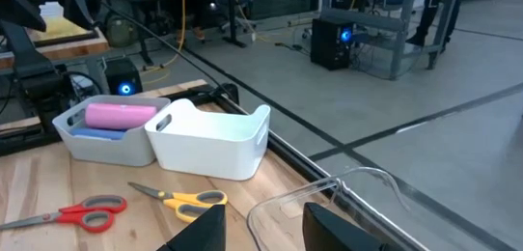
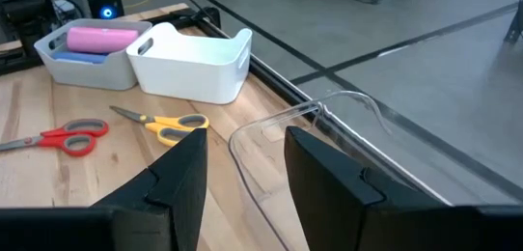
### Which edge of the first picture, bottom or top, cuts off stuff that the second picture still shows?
bottom

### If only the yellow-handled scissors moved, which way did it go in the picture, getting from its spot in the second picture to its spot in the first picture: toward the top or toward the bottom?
toward the bottom

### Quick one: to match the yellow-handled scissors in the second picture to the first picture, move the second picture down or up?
down

